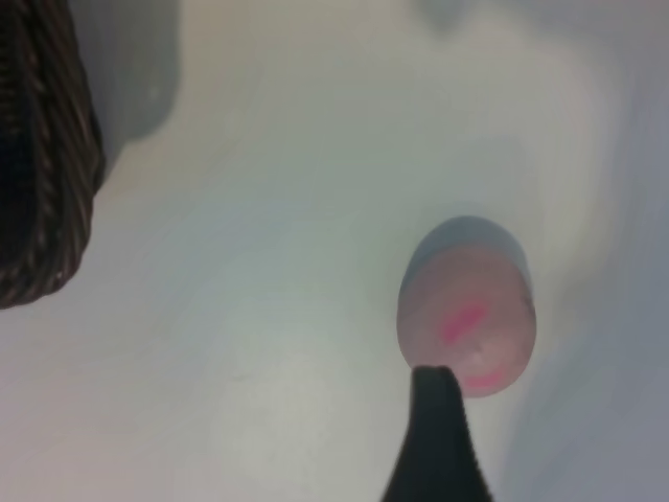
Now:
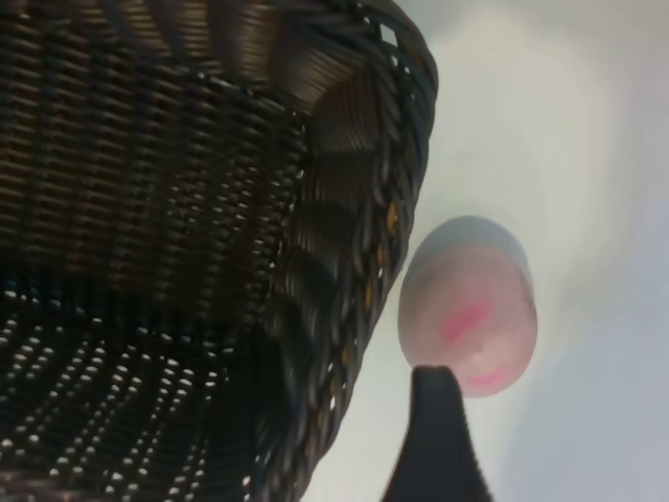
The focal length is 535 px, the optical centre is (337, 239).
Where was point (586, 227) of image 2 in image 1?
[590, 220]
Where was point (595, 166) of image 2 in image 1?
[598, 159]
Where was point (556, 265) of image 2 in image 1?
[560, 258]
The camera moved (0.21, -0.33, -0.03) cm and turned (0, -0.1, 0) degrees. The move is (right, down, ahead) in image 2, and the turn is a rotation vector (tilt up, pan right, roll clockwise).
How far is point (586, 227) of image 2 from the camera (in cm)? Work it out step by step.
Same point in image 1: (590, 220)
Lens distortion: small
With the camera's turn undone = (590, 220) rotated by (0, 0.1, 0) degrees = (591, 220)
Shift in y = 220 - 227 = -7 px, too small to triangulate
Depth ≈ 27.3 cm
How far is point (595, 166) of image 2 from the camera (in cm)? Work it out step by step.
Same point in image 1: (598, 159)
Lens distortion: small
With the camera's turn undone = (598, 159) rotated by (0, 0.1, 0) degrees = (599, 159)
Shift in y = 159 - 166 = -7 px, too small to triangulate
Depth ≈ 26.9 cm
